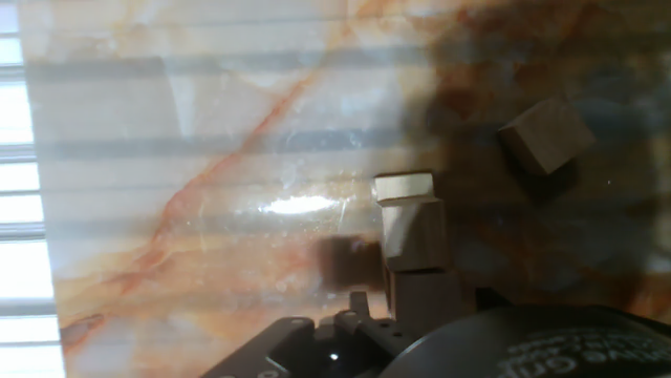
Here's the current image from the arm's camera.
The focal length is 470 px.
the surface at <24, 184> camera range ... 27.5 cm
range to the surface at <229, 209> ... 27.3 cm
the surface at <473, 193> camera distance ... 27.0 cm
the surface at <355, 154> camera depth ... 26.9 cm
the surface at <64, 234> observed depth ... 27.6 cm
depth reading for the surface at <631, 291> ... 27.1 cm
